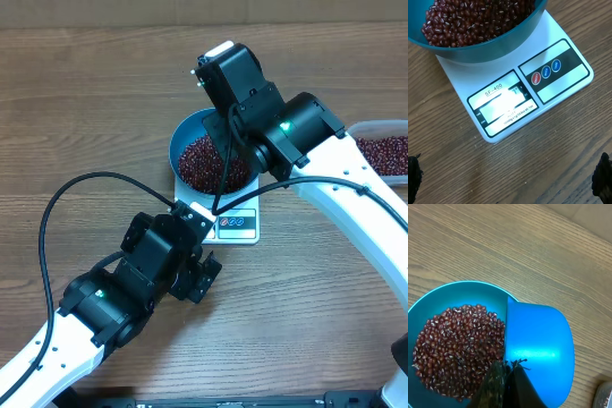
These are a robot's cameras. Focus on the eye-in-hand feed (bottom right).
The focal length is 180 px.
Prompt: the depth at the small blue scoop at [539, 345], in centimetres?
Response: Looks like 10.7 cm.

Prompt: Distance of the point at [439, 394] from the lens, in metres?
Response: The point at [439, 394] sits about 0.227 m away.

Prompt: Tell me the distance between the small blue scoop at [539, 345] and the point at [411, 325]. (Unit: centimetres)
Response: About 17.6 cm, straight-line.

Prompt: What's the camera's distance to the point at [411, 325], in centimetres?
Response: I'd estimate 22.0 cm.

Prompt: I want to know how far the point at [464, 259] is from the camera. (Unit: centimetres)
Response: Around 34.0 cm.

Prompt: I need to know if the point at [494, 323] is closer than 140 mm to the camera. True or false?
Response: false

